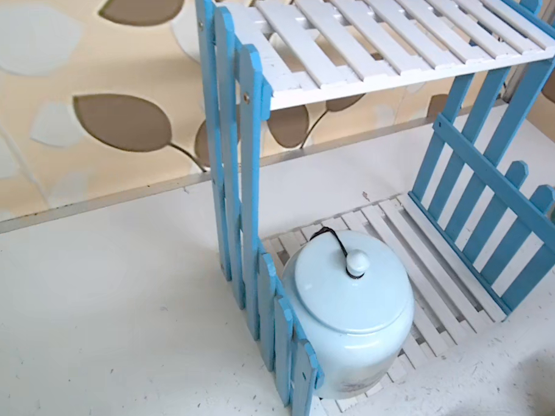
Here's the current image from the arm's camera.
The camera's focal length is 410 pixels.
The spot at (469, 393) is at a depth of 40 centimeters.
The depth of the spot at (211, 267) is 49 centimeters.
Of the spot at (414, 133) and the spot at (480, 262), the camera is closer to the spot at (480, 262).
